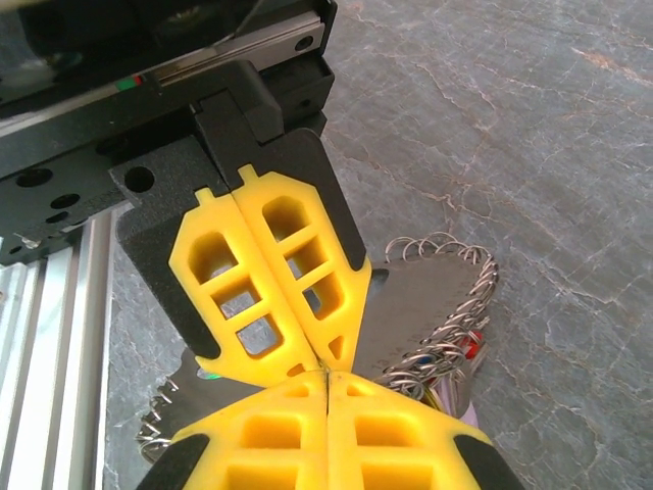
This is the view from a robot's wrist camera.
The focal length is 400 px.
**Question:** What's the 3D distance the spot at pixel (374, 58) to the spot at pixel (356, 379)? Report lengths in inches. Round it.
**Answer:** That's roughly 13 inches.

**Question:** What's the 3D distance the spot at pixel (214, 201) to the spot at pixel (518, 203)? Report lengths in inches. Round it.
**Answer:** That's roughly 8 inches.

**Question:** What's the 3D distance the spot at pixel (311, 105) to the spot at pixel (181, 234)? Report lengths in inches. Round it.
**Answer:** That's roughly 3 inches.

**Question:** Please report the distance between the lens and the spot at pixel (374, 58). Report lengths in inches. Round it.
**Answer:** Its depth is about 14 inches.

